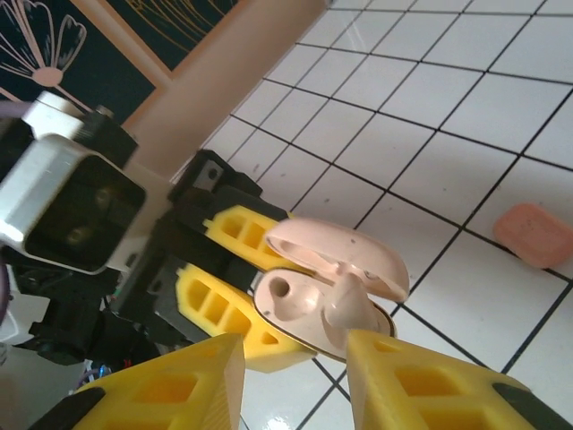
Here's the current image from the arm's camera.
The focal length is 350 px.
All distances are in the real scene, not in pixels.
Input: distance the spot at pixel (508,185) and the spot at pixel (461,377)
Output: about 14.0 inches
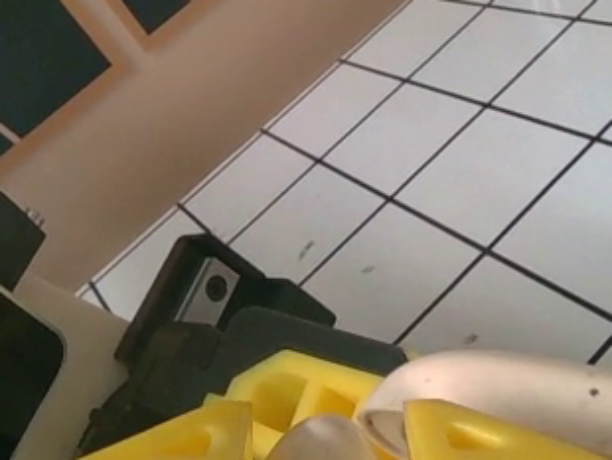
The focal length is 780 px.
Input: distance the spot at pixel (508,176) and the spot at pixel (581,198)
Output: about 2.2 inches
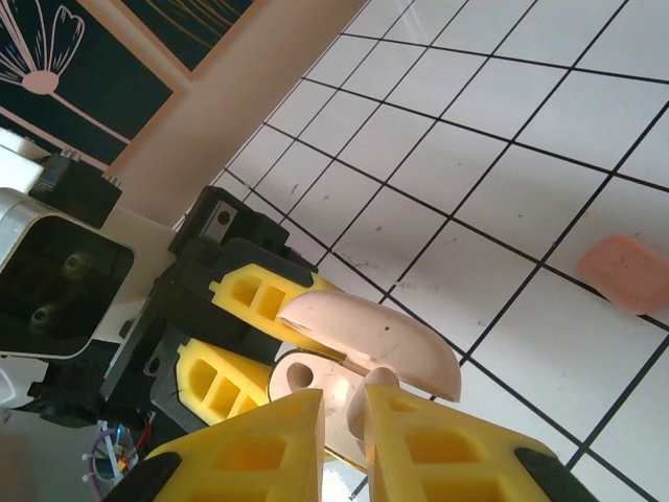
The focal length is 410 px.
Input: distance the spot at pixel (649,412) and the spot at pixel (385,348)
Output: about 10.3 inches
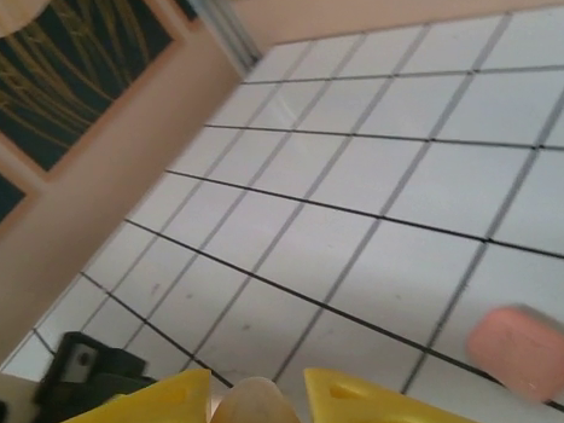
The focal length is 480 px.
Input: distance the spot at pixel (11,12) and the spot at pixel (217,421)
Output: about 28.7 inches
